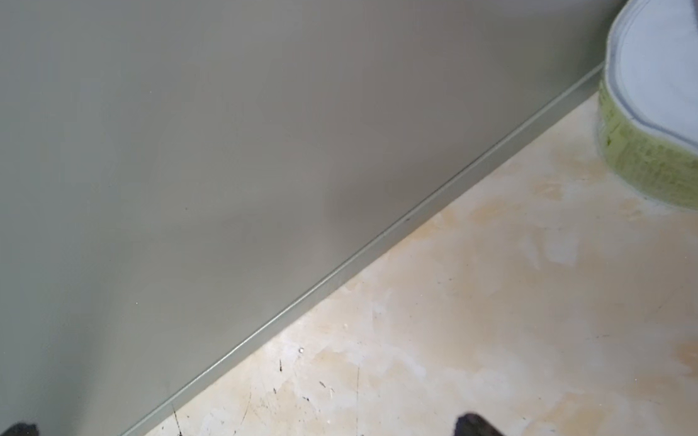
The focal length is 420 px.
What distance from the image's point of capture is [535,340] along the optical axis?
0.224 meters

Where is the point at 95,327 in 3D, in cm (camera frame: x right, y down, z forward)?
(-10.3, 4.2, 15.6)

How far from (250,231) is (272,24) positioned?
8.6 cm

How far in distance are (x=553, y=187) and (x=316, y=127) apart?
14.3cm

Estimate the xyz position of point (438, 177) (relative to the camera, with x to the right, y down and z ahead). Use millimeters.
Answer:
(41, -20, 225)

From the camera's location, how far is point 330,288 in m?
0.259

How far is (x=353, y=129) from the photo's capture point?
0.152 metres

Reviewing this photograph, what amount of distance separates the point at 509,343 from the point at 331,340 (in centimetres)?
9.1

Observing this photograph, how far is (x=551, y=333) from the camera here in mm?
222

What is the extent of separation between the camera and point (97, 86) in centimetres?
8.2

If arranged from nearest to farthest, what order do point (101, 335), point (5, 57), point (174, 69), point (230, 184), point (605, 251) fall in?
1. point (5, 57)
2. point (174, 69)
3. point (230, 184)
4. point (101, 335)
5. point (605, 251)

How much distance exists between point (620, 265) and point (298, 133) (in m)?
0.160

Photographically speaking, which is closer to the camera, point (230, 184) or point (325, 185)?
point (230, 184)

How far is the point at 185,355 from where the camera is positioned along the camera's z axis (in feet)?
0.753

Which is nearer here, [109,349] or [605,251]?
[109,349]

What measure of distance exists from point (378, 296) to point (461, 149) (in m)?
0.089

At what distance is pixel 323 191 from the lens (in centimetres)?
17.4

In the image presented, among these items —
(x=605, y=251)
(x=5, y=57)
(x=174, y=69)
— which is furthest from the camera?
(x=605, y=251)

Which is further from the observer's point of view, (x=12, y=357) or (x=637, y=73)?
(x=637, y=73)

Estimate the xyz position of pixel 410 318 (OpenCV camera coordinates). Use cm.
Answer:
(2.9, 5.0, 24.5)

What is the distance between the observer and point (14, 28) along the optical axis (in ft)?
0.209

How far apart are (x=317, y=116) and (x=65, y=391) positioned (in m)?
0.175

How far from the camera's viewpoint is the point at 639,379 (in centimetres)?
20.9
